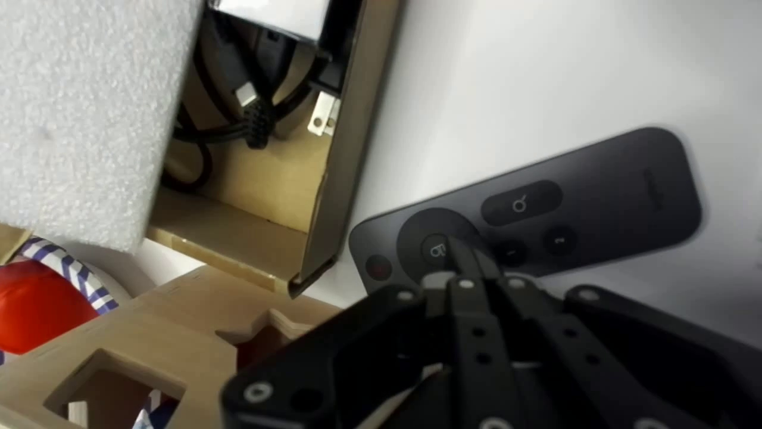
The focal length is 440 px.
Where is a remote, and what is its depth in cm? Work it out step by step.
Pixel: (614, 203)
Opposite edges: (363, 284), (692, 175)
Size in the image = sqrt((692 - 363)**2 + (284 - 175)**2) = 347 px
Real size ~ 14.4 cm
Depth = focal length * real size / size in the image = 440 * 14.4 / 347 = 18.3 cm
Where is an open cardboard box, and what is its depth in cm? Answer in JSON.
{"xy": [352, 137], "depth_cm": 18.0}
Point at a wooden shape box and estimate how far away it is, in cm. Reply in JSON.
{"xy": [196, 334], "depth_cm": 18.2}
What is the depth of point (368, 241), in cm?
21.0
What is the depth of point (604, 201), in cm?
17.3
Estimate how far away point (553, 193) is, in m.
0.178
